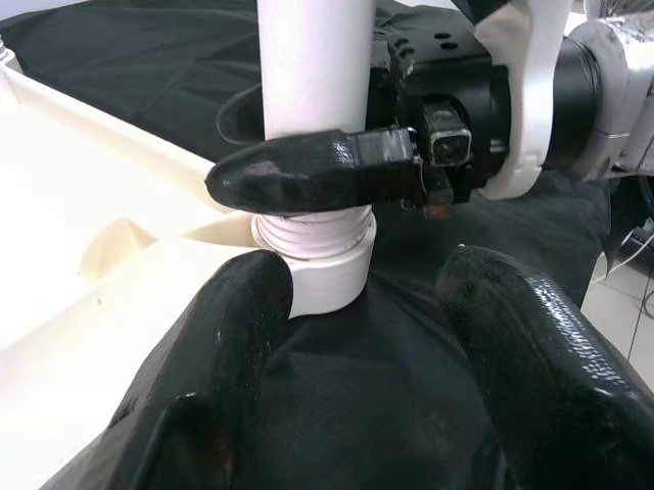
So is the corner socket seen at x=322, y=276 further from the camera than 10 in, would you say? No
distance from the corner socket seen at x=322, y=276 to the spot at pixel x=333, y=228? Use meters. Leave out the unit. 0.021
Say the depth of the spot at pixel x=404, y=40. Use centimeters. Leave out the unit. 13.0
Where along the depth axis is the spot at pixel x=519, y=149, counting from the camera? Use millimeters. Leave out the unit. 128
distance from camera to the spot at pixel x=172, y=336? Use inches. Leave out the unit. 2.6
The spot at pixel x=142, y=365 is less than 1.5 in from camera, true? No
